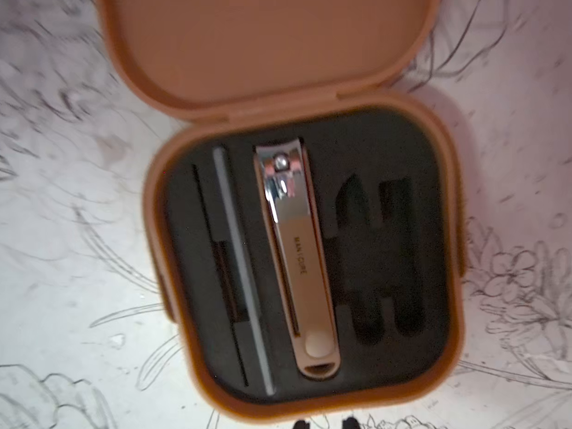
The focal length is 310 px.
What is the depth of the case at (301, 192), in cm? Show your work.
Real size ≈ 10.9 cm
Edges: (144, 211), (459, 174)
Size in the image = sqrt((459 - 144)^2 + (211 - 174)^2) = 317 px
Distance = focal length * real size / size in the image = 310 * 10.9 / 317 = 10.7 cm
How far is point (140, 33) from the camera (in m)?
0.110
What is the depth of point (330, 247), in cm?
11.6
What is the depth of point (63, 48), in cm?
11.3
